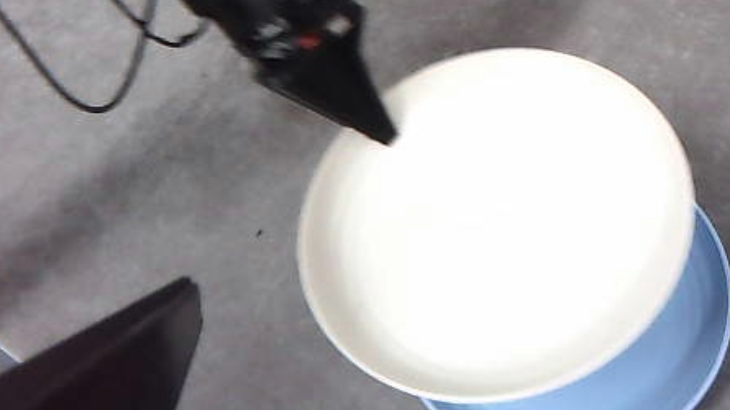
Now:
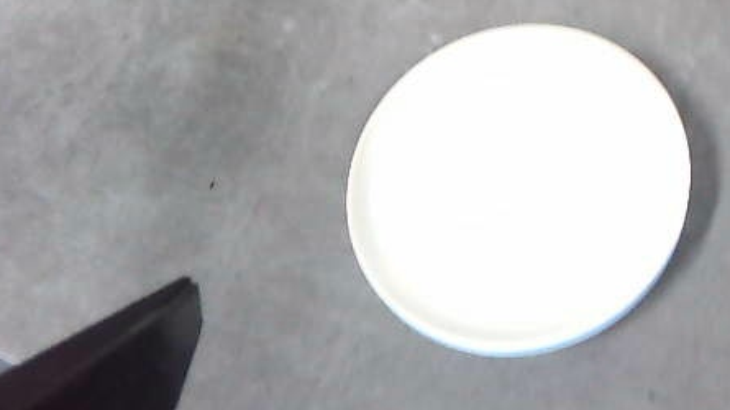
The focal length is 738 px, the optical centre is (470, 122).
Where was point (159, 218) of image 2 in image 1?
[203, 257]
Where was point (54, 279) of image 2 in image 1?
[91, 298]
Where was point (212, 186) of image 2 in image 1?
[259, 234]
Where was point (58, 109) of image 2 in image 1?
[127, 132]
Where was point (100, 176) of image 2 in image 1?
[155, 204]
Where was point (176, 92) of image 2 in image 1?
[241, 136]
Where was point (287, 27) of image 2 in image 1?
hidden
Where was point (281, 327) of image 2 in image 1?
[300, 388]
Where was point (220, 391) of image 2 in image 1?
out of view
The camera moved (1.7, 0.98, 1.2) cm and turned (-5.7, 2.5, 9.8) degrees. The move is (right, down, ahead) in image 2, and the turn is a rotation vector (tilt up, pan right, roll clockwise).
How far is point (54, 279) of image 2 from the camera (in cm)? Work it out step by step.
Same point in image 1: (91, 298)
Lens distortion: small
With the camera's turn undone = (91, 298) rotated by (5.7, -2.5, -9.8) degrees = (88, 289)
Parallax in x = 88 - 54 = 34 px
Pixels from centre = 88 - 470 = -382 px
Depth = (focal length · move right - pixels from centre · move ahead) / parallax = (738 · 1.7 - (-382) · 1.2) / 34 = (1254.6 - (-458.4)) / 34 = 1713 / 34 = 50.4 cm
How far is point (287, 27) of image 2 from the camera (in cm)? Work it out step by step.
Same point in image 1: hidden, so can't triangulate
Estimated depth ≈ 56.3 cm
